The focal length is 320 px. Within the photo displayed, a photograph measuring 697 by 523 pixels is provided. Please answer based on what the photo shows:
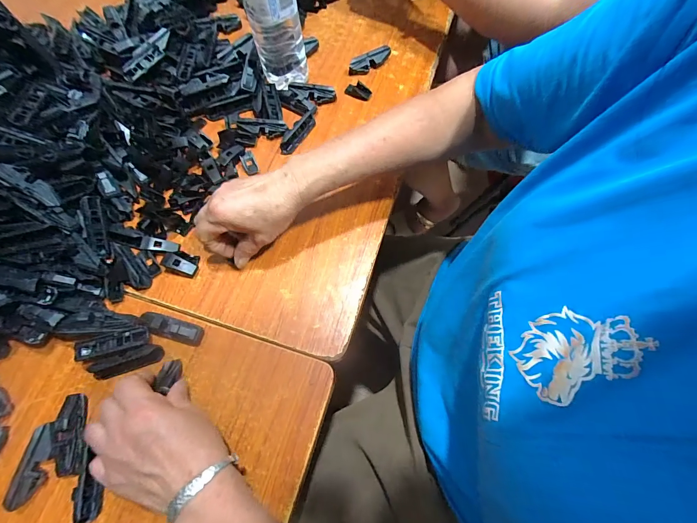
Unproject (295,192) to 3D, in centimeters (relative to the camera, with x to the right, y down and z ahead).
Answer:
(-5.3, -6.9, 32.5)

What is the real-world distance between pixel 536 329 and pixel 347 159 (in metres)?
0.228

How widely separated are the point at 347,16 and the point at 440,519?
0.749 meters

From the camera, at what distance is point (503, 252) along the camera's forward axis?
0.253 meters

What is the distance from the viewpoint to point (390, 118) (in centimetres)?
33.6

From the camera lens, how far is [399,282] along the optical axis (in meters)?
0.518

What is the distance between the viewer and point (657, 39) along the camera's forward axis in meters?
0.181

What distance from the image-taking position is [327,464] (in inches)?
15.41

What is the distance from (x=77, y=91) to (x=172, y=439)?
1.721ft

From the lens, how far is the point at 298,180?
32.8cm

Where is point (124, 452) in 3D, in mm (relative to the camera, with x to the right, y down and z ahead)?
(-180, 154, 260)

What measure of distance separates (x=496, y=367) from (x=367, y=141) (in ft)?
0.791

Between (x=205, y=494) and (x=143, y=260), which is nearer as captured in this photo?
(x=205, y=494)

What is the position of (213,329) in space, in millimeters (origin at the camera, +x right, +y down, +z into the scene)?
(-154, 78, 370)

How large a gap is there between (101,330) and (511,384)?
40.4 centimetres

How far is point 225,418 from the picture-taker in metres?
0.338

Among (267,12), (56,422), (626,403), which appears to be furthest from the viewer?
(267,12)

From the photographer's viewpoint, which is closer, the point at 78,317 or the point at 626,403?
the point at 626,403

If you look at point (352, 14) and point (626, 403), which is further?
point (352, 14)

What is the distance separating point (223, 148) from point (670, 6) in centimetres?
44.9

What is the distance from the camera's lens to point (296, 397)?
0.341 meters

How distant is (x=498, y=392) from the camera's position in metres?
0.226

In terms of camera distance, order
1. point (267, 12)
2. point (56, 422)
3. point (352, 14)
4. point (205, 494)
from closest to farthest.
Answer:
point (205, 494), point (56, 422), point (267, 12), point (352, 14)
